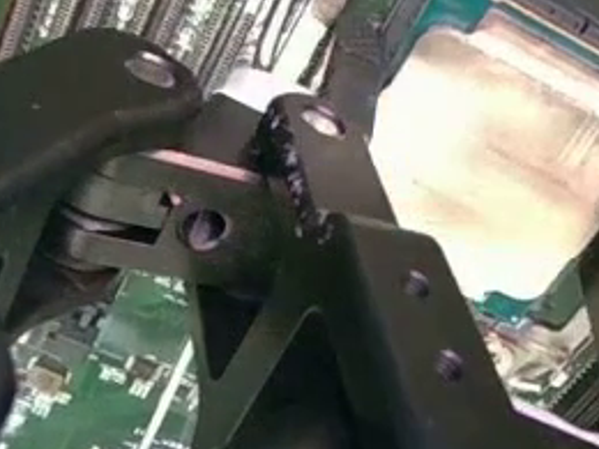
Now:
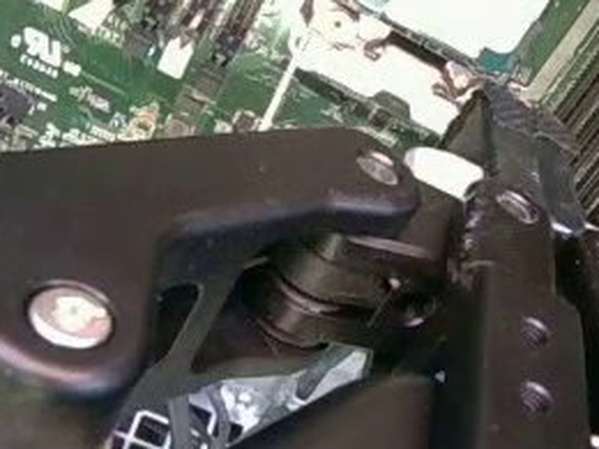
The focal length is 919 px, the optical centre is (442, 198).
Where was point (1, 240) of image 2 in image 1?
on the gripper
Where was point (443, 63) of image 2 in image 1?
hidden
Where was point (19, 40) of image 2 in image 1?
out of view
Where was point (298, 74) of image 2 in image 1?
hidden
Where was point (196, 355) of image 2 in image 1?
on the gripper
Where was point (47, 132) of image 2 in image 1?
out of view
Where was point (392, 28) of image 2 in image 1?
hidden
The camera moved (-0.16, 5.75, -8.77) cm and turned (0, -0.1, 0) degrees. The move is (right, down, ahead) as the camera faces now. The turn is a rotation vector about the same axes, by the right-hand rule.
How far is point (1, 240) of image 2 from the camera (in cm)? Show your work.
Match in image 1: it moves with the camera, so can't triangulate
Depth by eye ≈ 7.2 cm
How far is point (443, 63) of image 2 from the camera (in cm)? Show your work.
Match in image 1: hidden, so can't triangulate
Depth by eye ≈ 25.7 cm
